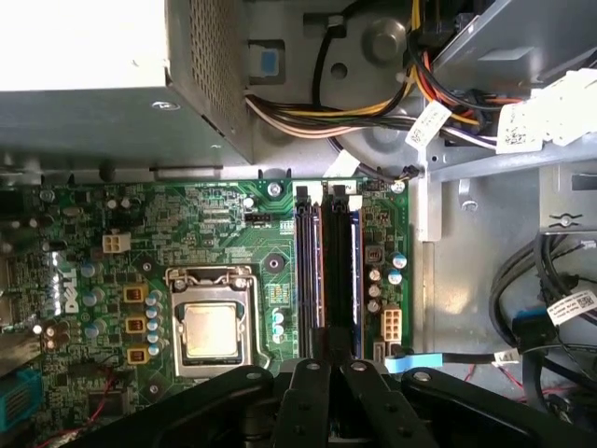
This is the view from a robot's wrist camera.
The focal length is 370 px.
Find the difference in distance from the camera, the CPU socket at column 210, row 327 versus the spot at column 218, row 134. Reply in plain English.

The range offset of the CPU socket at column 210, row 327 beyond the spot at column 218, row 134 is 9.0 cm.

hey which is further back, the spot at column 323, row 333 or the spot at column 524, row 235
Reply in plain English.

Measured from the camera, the farther of the spot at column 323, row 333 and the spot at column 524, row 235 is the spot at column 524, row 235.

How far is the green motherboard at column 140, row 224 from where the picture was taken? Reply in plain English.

The depth of the green motherboard at column 140, row 224 is 21.3 cm.

